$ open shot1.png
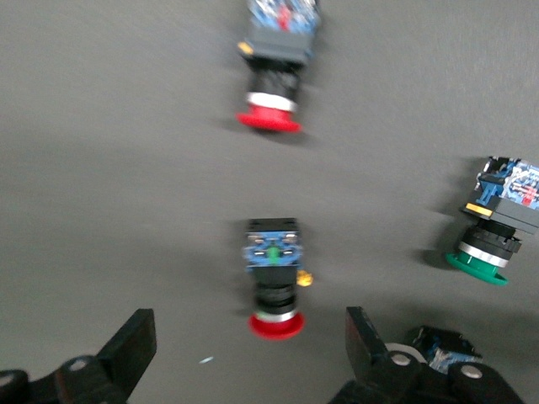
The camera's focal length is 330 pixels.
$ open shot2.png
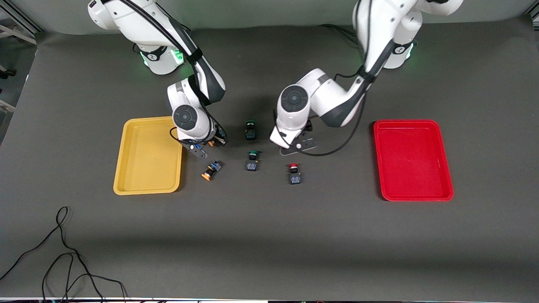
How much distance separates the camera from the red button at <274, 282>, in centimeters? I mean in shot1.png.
It's about 20.8 cm away.
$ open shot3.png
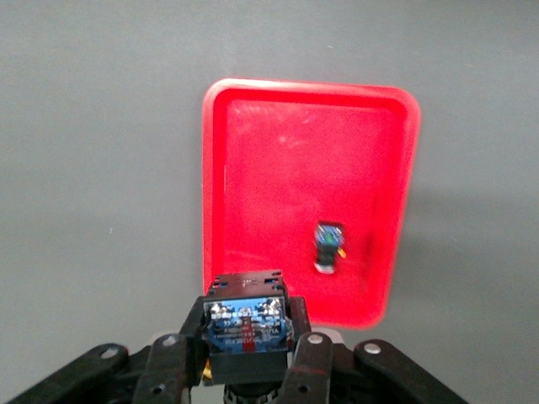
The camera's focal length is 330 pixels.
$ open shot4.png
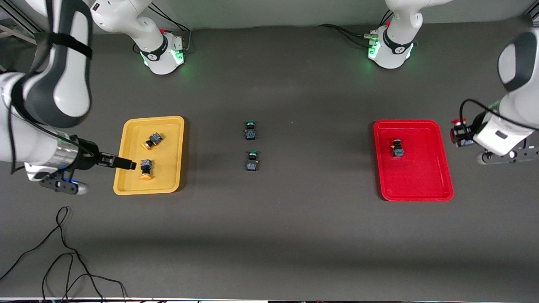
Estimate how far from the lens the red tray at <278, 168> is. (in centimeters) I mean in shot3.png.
The red tray at <278, 168> sits about 45.0 cm away.
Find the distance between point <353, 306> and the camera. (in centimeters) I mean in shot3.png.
48.9 cm.
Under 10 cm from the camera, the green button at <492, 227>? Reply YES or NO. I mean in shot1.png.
NO
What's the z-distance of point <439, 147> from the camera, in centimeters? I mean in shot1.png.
Maybe 21.5 cm.
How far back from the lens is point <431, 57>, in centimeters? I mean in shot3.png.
The depth is 38.9 cm.
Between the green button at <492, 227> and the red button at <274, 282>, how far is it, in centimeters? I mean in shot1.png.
It's about 14.4 cm.
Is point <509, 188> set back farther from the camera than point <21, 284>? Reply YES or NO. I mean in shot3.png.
NO
